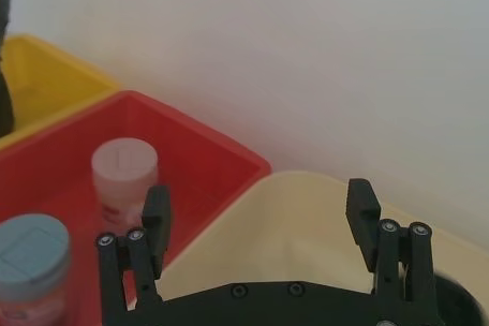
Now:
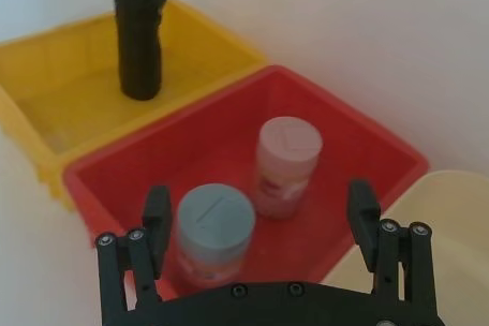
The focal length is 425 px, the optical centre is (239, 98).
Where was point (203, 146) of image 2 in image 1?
[50, 181]
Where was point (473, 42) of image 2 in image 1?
[300, 48]
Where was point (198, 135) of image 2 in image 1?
[41, 169]
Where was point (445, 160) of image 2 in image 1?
[301, 165]
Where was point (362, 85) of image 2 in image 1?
[219, 102]
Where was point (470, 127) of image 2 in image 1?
[314, 129]
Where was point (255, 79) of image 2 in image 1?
[103, 106]
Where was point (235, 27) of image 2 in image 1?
[100, 59]
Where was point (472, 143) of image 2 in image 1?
[319, 145]
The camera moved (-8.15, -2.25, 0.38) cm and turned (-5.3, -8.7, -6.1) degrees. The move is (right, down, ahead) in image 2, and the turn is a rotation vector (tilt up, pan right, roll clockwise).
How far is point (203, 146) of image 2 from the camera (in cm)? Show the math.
In image 1: (50, 181)
Lens distortion: small
Corrected for the turn = (50, 181) rotated by (5.3, 8.7, 6.1) degrees = (119, 122)
Disparity in x = 119 - 203 = -84 px
Pixels from centre = 119 - 239 = -120 px
Depth = (focal length · move right - pixels from centre · move ahead) / disparity = (425 · (-8.15) - (-120) · 0.38) / (-84) = (-3463.75 - (-45.6)) / (-84) = -3418.15 / (-84) = 40.7 cm
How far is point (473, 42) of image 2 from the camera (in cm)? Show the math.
In image 1: (300, 48)
Lens distortion: small
Corrected for the turn = (300, 48) rotated by (5.3, 8.7, 6.1) degrees = (377, 16)
Disparity in x = 377 - 473 = -96 px
Pixels from centre = 377 - 239 = 138 px
Depth = (focal length · move right - pixels from centre · move ahead) / disparity = (425 · (-8.15) - 138 · 0.38) / (-96) = (-3463.75 - 52.44) / (-96) = -3516.19 / (-96) = 36.6 cm
